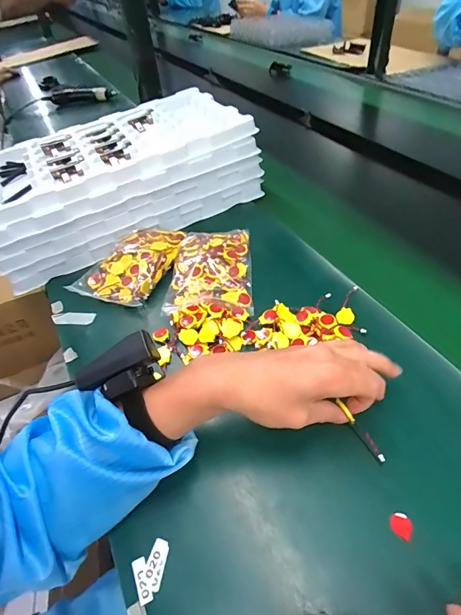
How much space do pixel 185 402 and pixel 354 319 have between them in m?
0.235

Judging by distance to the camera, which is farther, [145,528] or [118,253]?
[118,253]

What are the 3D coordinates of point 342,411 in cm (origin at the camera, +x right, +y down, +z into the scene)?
(10.2, 9.4, 33.8)

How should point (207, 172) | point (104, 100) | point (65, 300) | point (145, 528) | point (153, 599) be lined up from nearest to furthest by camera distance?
point (153, 599)
point (145, 528)
point (65, 300)
point (207, 172)
point (104, 100)

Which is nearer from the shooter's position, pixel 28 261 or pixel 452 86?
pixel 28 261

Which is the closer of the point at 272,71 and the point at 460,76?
the point at 460,76

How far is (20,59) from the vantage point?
176.5 cm

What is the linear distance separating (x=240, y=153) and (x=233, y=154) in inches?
0.47

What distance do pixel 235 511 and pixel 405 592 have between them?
0.133 meters

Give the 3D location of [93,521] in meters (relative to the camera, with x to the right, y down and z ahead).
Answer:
(-0.111, 0.174, 0.303)

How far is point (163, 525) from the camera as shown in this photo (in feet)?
1.036

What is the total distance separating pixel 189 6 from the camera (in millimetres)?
2093

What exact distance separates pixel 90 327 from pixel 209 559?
313mm

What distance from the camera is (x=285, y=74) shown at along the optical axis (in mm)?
1197

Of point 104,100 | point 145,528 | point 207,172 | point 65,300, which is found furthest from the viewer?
point 104,100

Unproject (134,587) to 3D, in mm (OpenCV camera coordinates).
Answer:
(-75, 218, 291)

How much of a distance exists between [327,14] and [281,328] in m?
1.783

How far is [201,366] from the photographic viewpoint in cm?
31.6

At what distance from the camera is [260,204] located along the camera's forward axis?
0.662 m

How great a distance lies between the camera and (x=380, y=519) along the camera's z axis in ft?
0.992

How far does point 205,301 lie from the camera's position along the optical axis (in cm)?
47.7

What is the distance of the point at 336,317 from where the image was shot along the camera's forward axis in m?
0.441

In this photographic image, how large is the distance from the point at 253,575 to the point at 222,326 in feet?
0.810
